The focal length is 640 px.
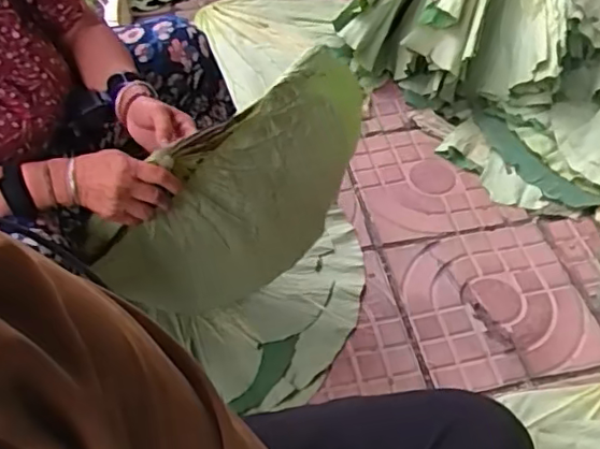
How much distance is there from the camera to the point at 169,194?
0.809 meters

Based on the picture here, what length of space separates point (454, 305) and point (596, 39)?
0.641 m

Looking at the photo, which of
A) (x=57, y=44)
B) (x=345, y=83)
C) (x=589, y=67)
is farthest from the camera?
(x=589, y=67)

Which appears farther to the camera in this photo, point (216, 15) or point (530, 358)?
point (216, 15)

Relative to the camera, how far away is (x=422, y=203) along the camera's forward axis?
127.4 centimetres

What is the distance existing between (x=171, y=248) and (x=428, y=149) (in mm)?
654

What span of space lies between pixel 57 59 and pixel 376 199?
641 millimetres

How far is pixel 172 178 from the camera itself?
0.789 m

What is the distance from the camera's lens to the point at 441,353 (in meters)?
1.043

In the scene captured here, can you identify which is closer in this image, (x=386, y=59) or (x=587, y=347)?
(x=587, y=347)

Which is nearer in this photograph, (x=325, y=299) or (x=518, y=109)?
(x=325, y=299)

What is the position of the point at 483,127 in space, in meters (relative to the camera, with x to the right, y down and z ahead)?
(0.398, -0.211, 1.392)

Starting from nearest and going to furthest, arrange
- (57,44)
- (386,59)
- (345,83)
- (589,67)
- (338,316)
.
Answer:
(345,83), (57,44), (338,316), (589,67), (386,59)

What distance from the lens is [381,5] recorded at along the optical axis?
144.1 centimetres

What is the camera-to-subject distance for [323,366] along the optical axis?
1.027m

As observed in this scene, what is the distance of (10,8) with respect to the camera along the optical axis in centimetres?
86.9

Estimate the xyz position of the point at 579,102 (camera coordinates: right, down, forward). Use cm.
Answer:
(59.3, -25.9, 136.2)

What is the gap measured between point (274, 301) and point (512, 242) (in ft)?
1.521

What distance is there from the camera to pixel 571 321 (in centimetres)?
107.3

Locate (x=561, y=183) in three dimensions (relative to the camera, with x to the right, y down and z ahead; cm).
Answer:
(51.6, -8.2, 126.5)

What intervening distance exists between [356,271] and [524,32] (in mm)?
700

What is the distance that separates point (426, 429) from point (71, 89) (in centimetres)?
74.7

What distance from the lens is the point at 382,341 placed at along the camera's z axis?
1.059m
